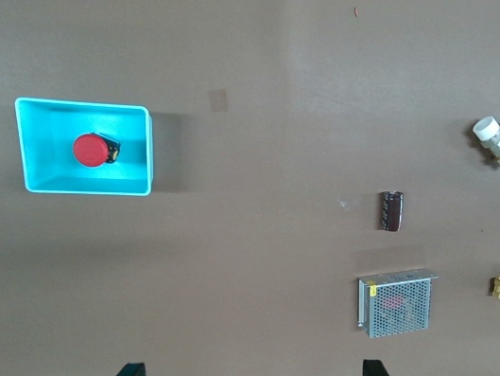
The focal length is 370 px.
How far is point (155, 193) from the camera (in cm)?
53.2
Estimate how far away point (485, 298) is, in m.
0.69
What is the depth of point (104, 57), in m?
0.47
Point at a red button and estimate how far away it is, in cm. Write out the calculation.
Position in the image: (91, 151)
Opposite edges: (73, 150), (108, 150)
Size in the image = 108 - 73 = 35 px
Physical size ~ 3.9 cm
Depth = focal length * physical size / size in the image = 370 * 3.9 / 35 = 41.2 cm
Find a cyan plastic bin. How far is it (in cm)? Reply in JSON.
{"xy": [51, 123], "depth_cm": 48.1}
